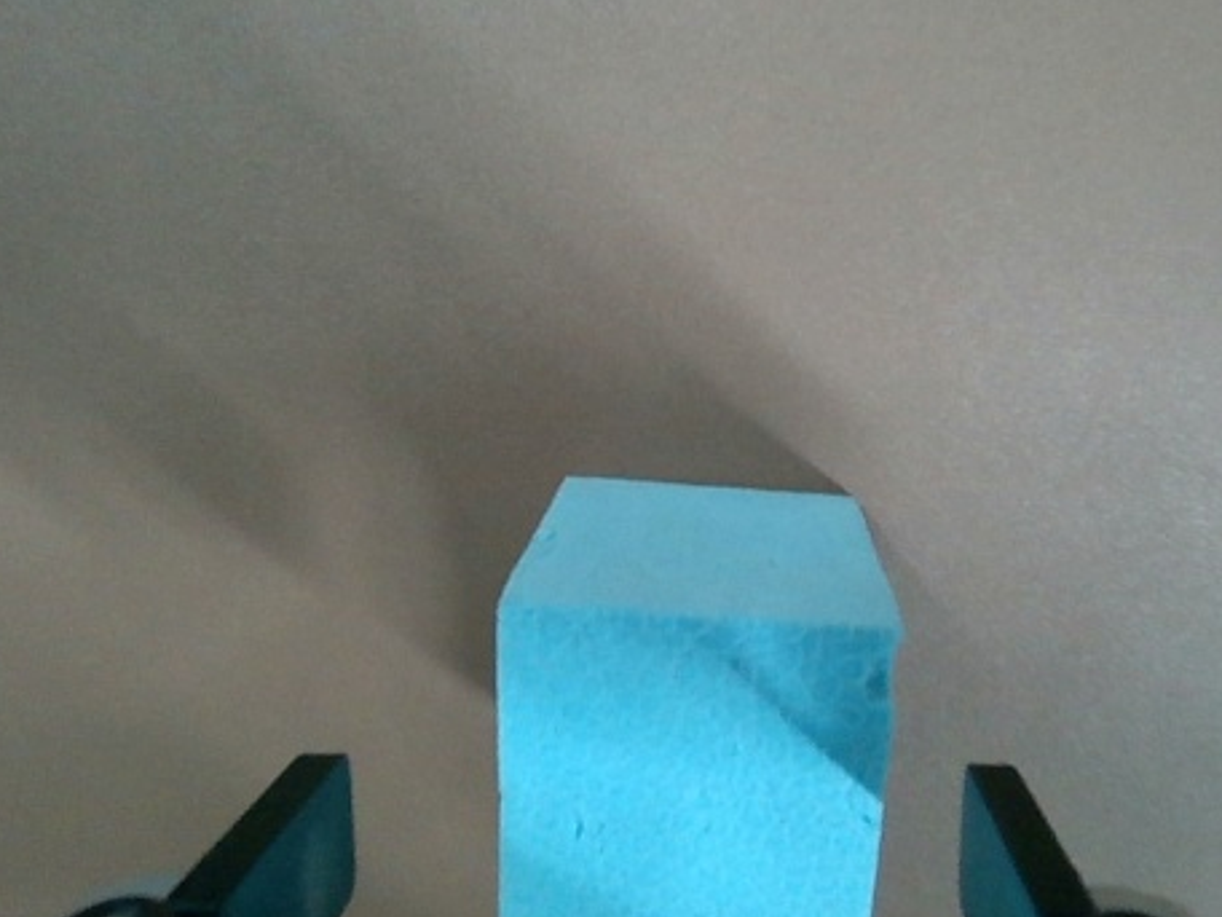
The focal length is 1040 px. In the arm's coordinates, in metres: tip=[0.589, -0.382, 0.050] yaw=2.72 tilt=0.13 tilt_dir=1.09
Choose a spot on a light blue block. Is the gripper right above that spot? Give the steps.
Light blue block: pixel (695, 749)
Spot straight below the gripper: (658, 817)
Gap right in the image ≈ 0.006 m
Gap up in the image ≈ 0.015 m
Image right, in the arm's axes = (cos(yaw), sin(yaw)) = (cos(2.72), sin(2.72)) = (-0.912, 0.409)
Image up, in the arm's axes = (-sin(yaw), cos(yaw)) = (-0.409, -0.912)
Move = gap right × image right + gap up × image up = 0.006 × (-0.912, 0.409) + 0.015 × (-0.409, -0.912) = (-0.012, -0.011) m
Goal = tip + move = (0.589, -0.382) + (-0.012, -0.011) = (0.577, -0.393) m
Distance to move = √((-0.012)² + (-0.011)²) = 0.016 m
Lined up (within 0.02 m)? 0.016 < 0.02, so yes
